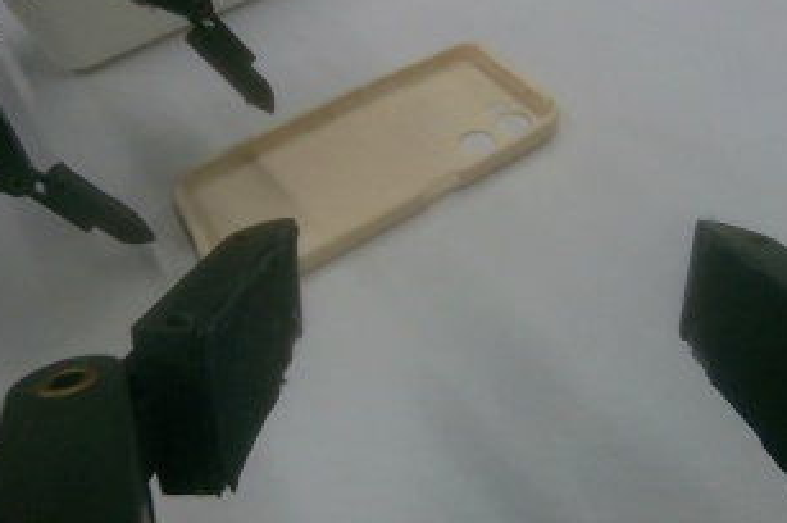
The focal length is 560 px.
the case at <375, 149> longest dimension (mm)	171
the case at <375, 149> depth (mm)	262
